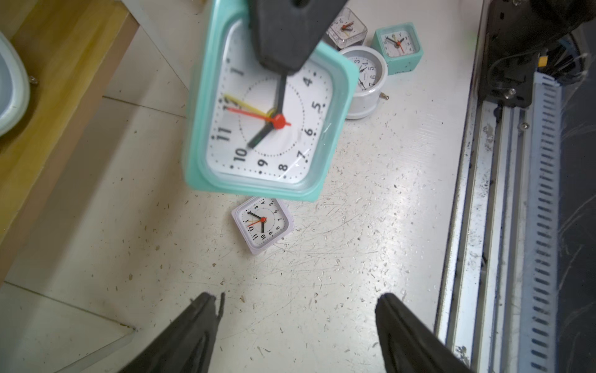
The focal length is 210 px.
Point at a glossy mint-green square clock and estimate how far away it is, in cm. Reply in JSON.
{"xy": [396, 42], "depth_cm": 31.3}
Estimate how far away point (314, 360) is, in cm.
24.0
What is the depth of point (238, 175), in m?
0.092
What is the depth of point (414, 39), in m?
0.312
